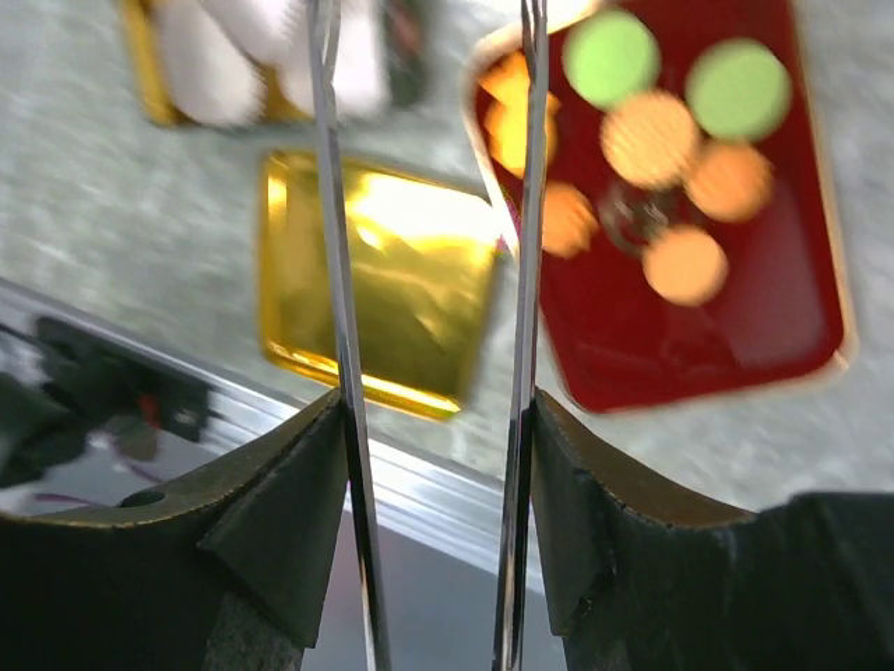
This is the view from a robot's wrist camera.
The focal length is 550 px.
Which way, left or right, is the wrong direction to pan the camera to centre the green cookie at (x=609, y=56)? Left.
Pushing the green cookie at (x=609, y=56) from its left side in the image, would it travel toward the edge or the middle of the photo? The edge.
